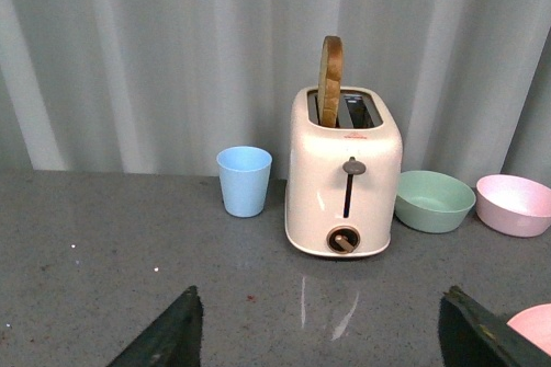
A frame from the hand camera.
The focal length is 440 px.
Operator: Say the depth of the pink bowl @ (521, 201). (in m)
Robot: 0.691
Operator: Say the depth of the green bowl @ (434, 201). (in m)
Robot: 0.706
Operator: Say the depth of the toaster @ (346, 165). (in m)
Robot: 0.459
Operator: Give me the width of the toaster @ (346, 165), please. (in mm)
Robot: 129
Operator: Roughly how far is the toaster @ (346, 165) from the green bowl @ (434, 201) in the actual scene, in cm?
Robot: 30.7
